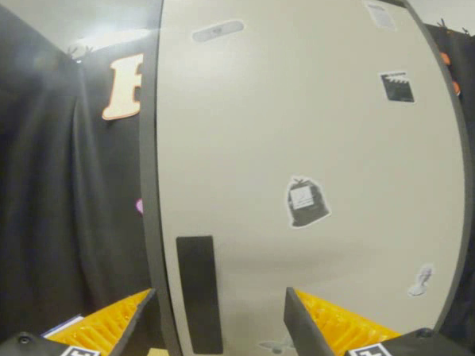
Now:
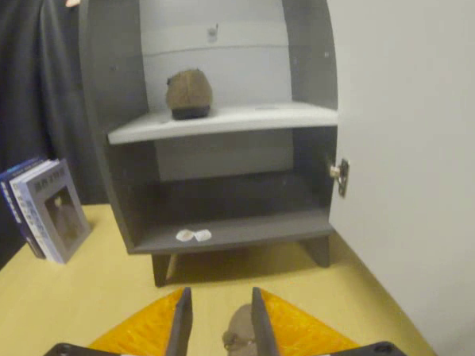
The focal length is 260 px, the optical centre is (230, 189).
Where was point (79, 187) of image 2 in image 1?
hidden
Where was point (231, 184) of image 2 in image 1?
hidden
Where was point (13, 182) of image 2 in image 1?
hidden
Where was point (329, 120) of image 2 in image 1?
hidden
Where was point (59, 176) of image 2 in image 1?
hidden
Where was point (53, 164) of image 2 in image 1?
hidden
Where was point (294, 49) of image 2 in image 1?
hidden
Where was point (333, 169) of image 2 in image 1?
out of view
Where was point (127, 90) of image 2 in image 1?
hidden
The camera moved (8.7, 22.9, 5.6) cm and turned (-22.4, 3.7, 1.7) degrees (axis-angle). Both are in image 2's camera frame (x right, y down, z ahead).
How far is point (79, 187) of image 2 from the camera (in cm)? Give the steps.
Same point in image 1: hidden, so can't triangulate
Depth ≈ 81.3 cm
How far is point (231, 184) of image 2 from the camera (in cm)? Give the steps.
Same point in image 1: hidden, so can't triangulate
Depth ≈ 60.0 cm
